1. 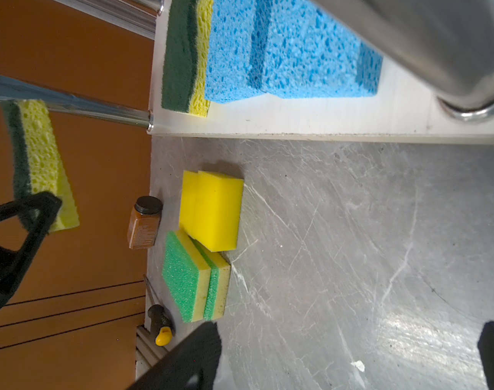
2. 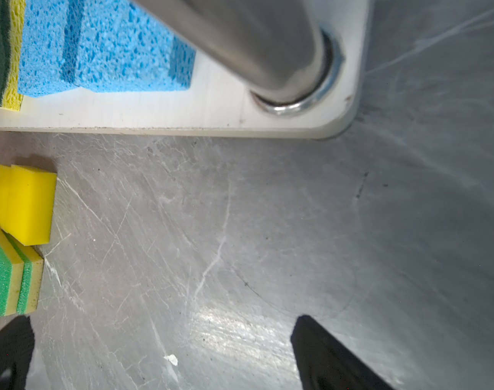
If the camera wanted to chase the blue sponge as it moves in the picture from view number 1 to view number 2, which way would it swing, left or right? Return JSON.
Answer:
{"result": "left"}
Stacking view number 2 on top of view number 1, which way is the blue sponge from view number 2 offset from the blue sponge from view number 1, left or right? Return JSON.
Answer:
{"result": "left"}
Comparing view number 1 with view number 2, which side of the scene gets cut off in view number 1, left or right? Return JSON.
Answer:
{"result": "right"}
